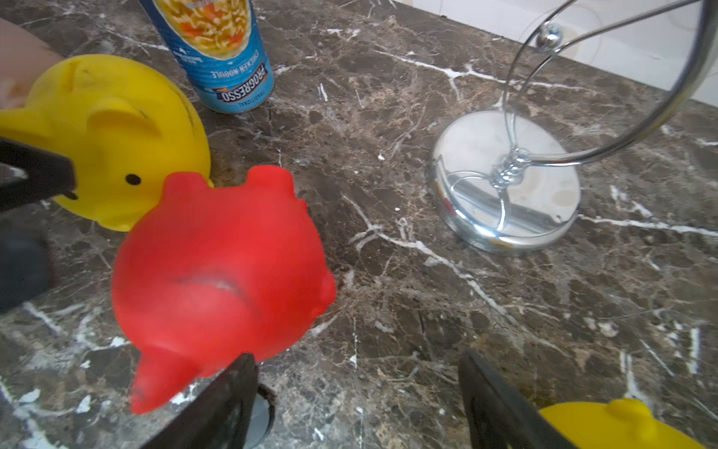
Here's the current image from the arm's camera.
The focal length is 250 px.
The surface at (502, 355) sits 202 mm from the camera.
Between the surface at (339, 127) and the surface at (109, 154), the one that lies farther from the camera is the surface at (339, 127).
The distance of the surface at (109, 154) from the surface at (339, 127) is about 189 mm.
